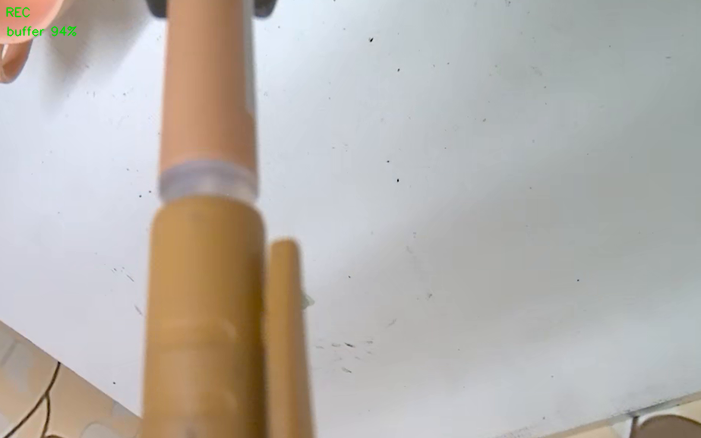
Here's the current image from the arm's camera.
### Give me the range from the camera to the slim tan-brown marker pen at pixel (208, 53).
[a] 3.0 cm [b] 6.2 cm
[b] 6.2 cm

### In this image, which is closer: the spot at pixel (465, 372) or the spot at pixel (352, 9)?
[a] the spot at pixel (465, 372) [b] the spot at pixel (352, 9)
[b] the spot at pixel (352, 9)

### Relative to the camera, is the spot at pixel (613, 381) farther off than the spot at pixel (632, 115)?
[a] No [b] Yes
[b] Yes

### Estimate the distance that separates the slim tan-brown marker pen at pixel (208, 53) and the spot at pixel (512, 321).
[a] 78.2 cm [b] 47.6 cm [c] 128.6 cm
[b] 47.6 cm

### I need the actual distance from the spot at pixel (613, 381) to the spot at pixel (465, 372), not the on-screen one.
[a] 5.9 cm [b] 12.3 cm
[b] 12.3 cm

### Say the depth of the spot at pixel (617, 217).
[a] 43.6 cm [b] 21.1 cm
[a] 43.6 cm

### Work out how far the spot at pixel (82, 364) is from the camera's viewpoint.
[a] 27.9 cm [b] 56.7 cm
[b] 56.7 cm

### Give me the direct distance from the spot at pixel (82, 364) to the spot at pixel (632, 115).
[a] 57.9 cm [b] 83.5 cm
[a] 57.9 cm

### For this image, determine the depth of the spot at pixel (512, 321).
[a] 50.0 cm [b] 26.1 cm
[a] 50.0 cm

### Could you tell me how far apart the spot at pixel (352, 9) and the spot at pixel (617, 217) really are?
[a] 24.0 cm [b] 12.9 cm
[a] 24.0 cm

